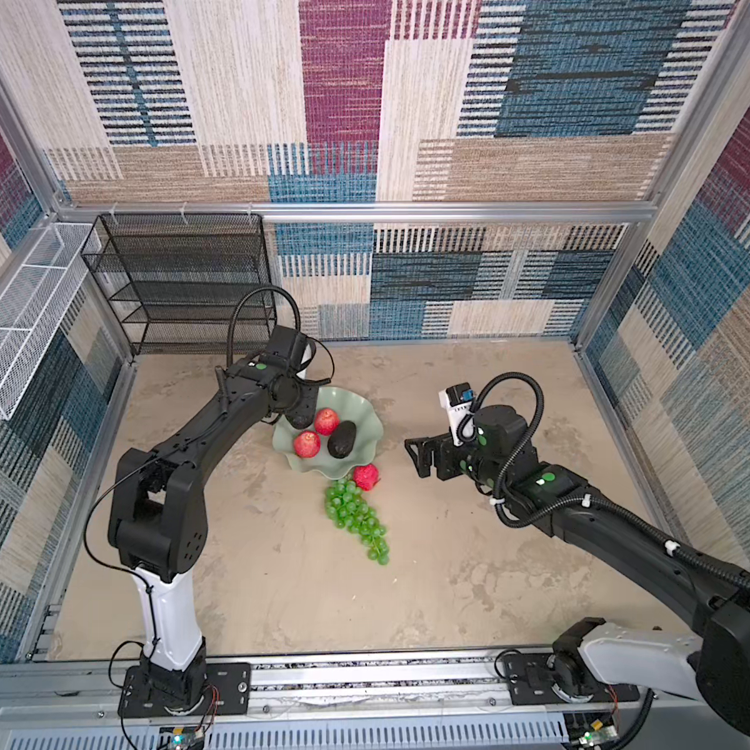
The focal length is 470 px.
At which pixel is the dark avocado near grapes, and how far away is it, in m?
(340, 442), 0.989 m
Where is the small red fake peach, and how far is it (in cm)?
(366, 477), 93.7 cm
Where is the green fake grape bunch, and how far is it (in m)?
(345, 504), 0.903 m
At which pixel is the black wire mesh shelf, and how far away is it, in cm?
(176, 282), 112.6 cm
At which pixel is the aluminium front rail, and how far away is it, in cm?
(21, 704), 74.4 cm
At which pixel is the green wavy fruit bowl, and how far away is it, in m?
(349, 406), 1.047 m
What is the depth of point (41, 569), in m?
0.908
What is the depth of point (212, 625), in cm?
81.5
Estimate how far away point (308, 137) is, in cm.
86.4
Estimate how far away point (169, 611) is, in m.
0.573
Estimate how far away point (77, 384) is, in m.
1.043
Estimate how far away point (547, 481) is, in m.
0.605
